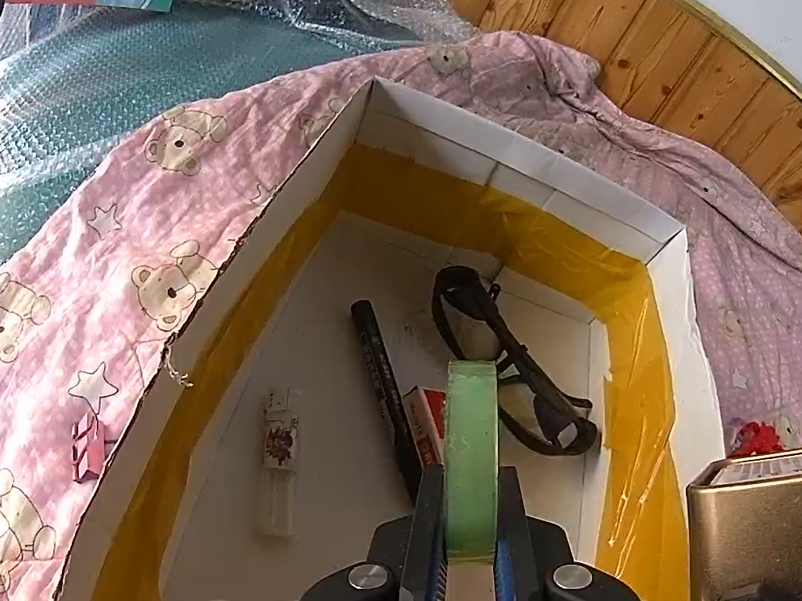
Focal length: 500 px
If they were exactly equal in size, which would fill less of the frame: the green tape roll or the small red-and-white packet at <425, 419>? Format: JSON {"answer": "the small red-and-white packet"}
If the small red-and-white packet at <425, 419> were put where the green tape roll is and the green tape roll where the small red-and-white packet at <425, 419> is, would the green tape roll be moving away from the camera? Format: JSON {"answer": "yes"}
